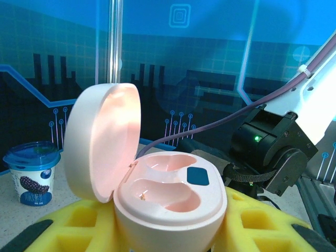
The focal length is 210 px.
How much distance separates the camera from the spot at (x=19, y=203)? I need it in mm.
Close to 413 mm.
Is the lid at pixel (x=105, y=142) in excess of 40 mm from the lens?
Yes
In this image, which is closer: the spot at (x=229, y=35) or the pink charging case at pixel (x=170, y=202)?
The nearer one is the pink charging case at pixel (x=170, y=202).
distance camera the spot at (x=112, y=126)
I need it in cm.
Estimated at 8.3 cm.
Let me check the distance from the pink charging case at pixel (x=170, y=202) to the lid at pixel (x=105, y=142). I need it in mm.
~33 mm
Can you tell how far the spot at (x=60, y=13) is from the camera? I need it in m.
0.600 m from the camera.
